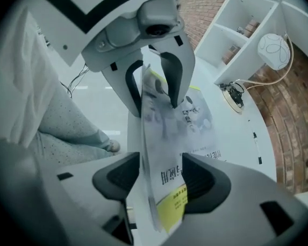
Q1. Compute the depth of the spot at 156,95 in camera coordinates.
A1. 14.1 cm

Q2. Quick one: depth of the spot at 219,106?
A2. 22.7 cm

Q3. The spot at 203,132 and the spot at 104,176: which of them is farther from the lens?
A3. the spot at 203,132

